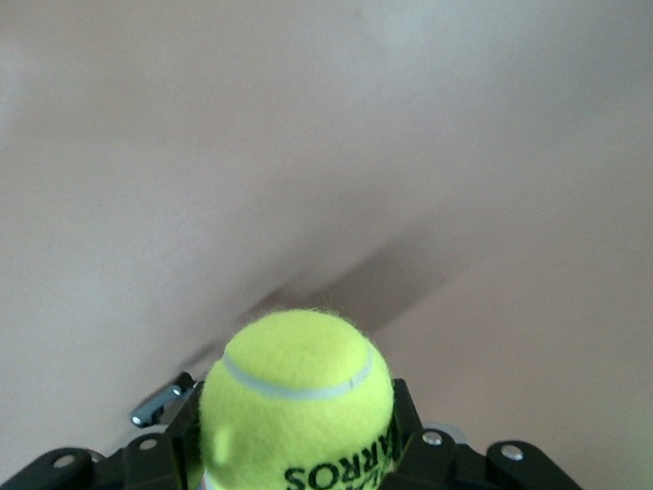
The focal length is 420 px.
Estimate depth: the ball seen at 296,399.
approx. 0.115 m
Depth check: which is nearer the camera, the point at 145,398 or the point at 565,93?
the point at 565,93
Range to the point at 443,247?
approx. 0.461 m
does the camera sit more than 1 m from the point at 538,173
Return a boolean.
false
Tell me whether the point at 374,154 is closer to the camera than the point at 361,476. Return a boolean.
false
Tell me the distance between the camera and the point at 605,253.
approx. 0.452 m
